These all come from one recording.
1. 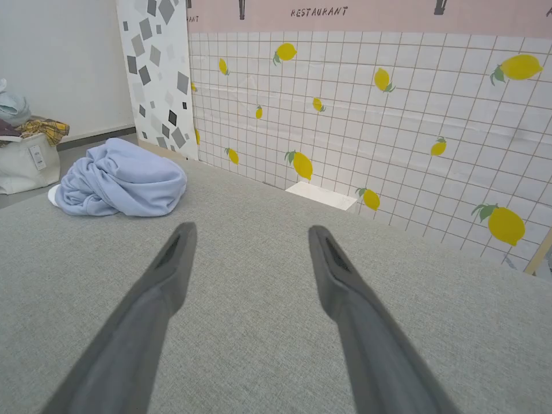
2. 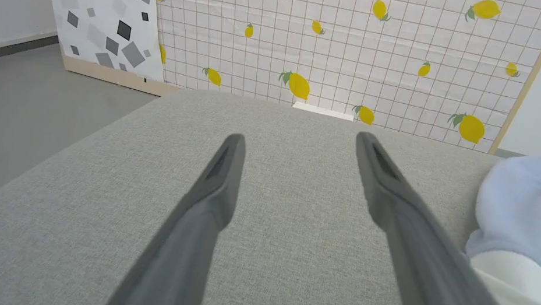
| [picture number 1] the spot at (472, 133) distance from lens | 73.1 centimeters |
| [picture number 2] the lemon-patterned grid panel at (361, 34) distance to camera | 84.5 centimeters |
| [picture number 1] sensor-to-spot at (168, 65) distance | 122.5 centimeters |
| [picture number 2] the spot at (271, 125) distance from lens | 43.5 centimeters |
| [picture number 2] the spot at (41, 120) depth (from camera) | 105.2 centimeters |
